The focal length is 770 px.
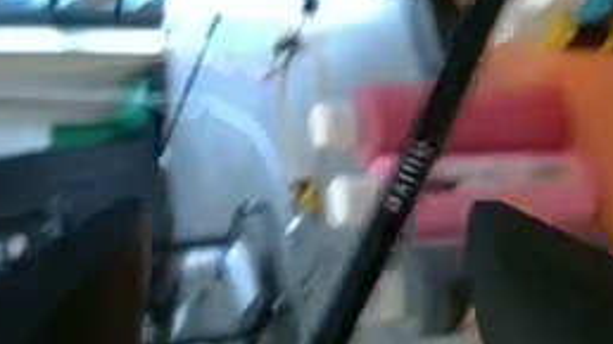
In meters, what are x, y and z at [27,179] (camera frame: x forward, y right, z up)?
(4.480, -1.673, -0.042)

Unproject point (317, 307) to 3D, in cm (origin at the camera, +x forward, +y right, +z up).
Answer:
(303.2, 3.0, -51.2)

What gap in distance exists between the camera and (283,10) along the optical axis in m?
3.198

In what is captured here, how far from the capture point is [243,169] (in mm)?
3746

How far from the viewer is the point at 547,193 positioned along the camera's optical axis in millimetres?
464

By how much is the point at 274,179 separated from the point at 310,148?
16.35 inches

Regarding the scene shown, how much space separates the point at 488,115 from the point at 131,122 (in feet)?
15.249

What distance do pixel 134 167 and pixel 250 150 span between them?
1.291m

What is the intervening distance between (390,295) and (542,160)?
0.435ft

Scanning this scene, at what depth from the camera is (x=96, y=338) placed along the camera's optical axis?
80mm

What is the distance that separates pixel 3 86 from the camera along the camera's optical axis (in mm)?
4681

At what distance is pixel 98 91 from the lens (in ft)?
15.995

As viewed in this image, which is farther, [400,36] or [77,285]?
[400,36]

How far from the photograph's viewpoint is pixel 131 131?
4842 millimetres

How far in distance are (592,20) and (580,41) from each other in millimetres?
21

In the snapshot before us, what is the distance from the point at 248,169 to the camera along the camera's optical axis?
12.171ft

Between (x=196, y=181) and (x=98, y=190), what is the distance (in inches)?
23.39

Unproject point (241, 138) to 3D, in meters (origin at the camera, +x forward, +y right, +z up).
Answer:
(3.770, -0.330, 0.169)

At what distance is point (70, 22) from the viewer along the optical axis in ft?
15.388
